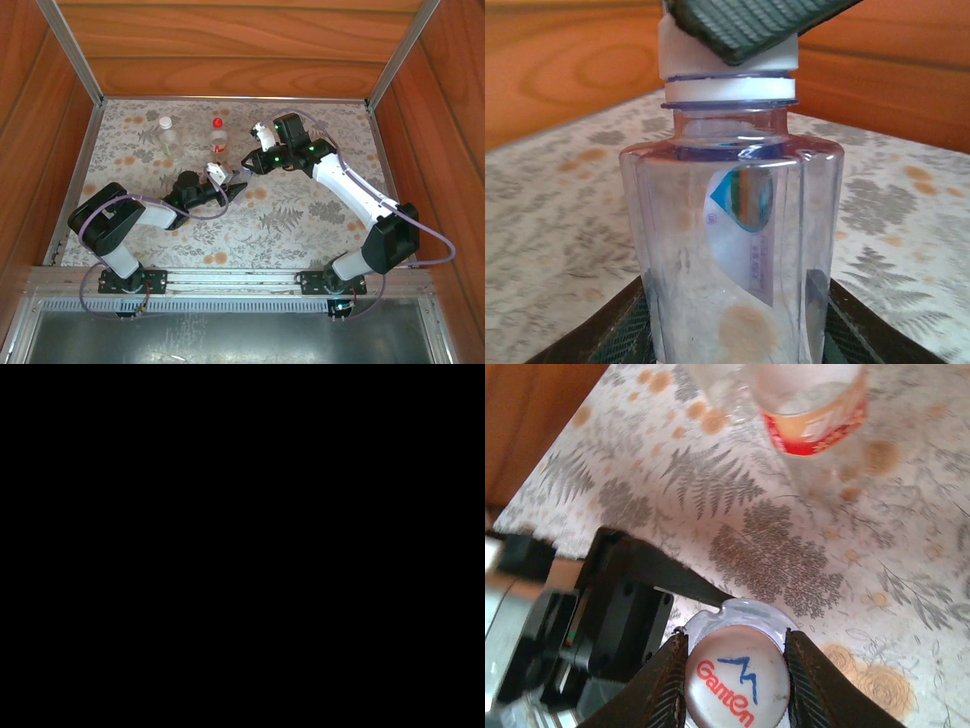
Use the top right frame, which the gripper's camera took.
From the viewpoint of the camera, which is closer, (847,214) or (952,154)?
(847,214)

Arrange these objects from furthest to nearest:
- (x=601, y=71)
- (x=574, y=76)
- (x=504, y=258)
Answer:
(x=601, y=71)
(x=574, y=76)
(x=504, y=258)

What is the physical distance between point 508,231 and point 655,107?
37.9 centimetres

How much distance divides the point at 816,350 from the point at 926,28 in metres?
0.60

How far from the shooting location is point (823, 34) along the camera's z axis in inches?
22.30

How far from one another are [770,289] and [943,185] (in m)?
0.45

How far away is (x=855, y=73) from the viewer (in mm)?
572

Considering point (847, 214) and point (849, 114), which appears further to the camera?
point (849, 114)

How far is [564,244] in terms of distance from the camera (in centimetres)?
29.1

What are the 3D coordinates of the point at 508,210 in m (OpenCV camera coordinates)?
(-0.245, 0.033, 0.326)

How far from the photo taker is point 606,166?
1.352 feet

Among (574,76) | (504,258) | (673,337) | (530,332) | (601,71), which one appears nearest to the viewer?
(673,337)

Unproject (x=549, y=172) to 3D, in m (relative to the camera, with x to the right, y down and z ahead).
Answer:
(-0.241, -0.013, 0.396)

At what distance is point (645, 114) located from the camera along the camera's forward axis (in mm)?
580

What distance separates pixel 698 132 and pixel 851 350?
5.9cm

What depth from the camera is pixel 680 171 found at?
0.211 feet

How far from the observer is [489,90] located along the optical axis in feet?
1.47

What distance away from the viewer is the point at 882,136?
54.8 centimetres

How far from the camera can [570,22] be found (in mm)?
518

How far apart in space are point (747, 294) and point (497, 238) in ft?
1.07

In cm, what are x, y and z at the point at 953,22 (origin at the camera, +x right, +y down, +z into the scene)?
(36.3, -25.6, 47.2)

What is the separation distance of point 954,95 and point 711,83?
0.61m

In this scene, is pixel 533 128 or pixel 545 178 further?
pixel 533 128
